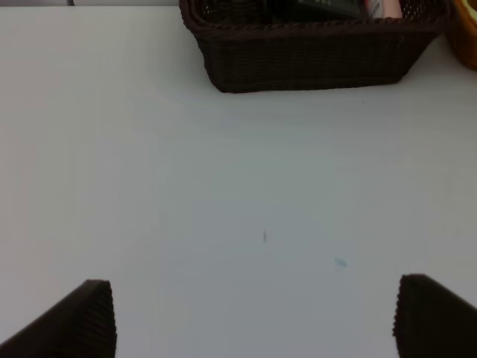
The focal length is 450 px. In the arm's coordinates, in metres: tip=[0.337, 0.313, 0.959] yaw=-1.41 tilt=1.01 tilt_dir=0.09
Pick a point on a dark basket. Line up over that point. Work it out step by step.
Dark basket: at (313, 51)
Where the gripper would land: below the image
Gap right in the image ≈ 0.099 m
Gap up in the image ≈ 0.346 m
Image right, in the arm's axes = (cos(yaw), sin(yaw)) = (cos(-1.41), sin(-1.41)) = (0.160, -0.987)
Image up, in the arm's axes = (-sin(yaw), cos(yaw)) = (0.987, 0.160)
Move = gap right × image right + gap up × image up = 0.099 × (0.160, -0.987) + 0.346 × (0.987, 0.160) = (0.357, -0.042) m
Target = tip + move = (0.337, 0.313) + (0.357, -0.042) = (0.694, 0.271) m
Length of the move = √(0.357² + (-0.042)²) = 0.359 m
Lined up before the move (within 0.02 m)? 0.359 ≥ 0.02, so no
